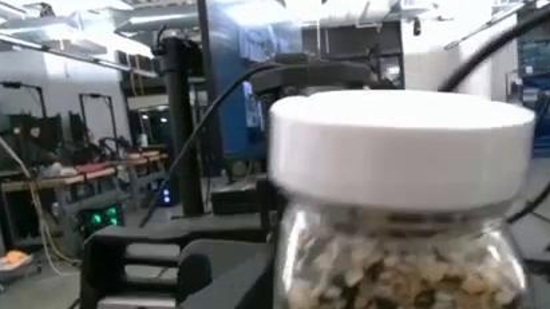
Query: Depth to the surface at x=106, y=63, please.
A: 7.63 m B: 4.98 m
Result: B: 4.98 m
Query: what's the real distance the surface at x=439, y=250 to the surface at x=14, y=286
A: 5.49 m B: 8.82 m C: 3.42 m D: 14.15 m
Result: C: 3.42 m
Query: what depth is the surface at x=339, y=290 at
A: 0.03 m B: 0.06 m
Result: B: 0.06 m
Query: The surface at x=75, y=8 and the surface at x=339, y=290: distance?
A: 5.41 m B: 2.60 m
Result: A: 5.41 m
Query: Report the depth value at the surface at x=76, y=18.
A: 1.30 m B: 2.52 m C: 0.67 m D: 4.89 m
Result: D: 4.89 m
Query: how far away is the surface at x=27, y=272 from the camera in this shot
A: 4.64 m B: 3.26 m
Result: B: 3.26 m
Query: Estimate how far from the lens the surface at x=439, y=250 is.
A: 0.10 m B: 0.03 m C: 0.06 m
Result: C: 0.06 m
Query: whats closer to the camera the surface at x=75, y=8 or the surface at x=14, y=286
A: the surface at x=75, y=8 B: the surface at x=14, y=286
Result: B: the surface at x=14, y=286
